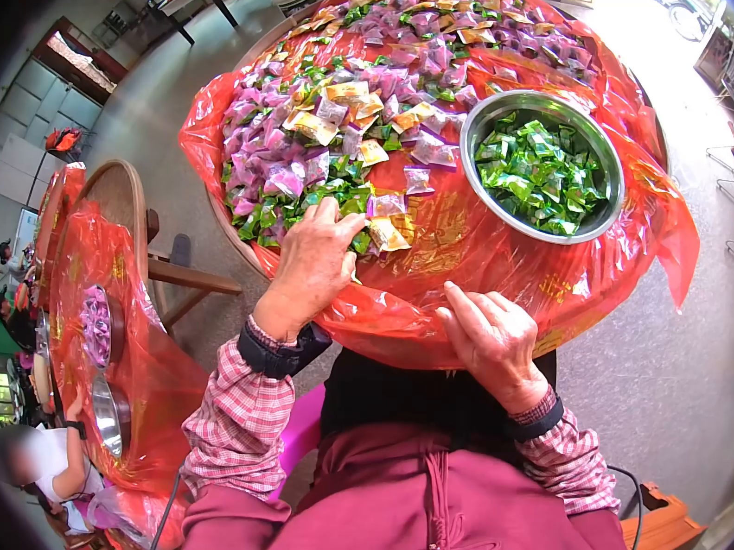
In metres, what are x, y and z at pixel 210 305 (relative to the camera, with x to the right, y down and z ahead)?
(-0.694, 0.134, 1.120)

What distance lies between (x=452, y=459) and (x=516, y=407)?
0.086 meters

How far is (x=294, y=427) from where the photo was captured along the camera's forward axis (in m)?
0.427

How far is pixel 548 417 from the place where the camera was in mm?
225

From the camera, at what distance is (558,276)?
26.6 cm

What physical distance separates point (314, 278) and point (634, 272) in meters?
0.371

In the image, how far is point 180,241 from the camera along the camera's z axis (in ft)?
3.969

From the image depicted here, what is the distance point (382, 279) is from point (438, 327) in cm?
9.8

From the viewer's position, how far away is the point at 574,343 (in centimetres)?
77.7

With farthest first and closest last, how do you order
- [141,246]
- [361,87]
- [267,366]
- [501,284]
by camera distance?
[141,246]
[361,87]
[501,284]
[267,366]

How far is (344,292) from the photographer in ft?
1.016

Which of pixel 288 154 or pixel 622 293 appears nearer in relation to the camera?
pixel 622 293

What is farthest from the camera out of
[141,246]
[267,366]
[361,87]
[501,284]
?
[141,246]

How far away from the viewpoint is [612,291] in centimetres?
23.8

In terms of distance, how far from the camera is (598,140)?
0.242 metres

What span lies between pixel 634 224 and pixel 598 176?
8.3 centimetres

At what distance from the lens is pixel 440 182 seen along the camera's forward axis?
34.7cm

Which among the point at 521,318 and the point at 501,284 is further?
the point at 501,284

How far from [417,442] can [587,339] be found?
2.867ft

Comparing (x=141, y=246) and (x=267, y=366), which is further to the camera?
(x=141, y=246)

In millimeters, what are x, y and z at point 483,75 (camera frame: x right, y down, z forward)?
(186, -335, 358)

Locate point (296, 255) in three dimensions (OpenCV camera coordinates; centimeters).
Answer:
(-6.6, -1.8, 26.0)

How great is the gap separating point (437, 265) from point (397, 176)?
0.446 feet
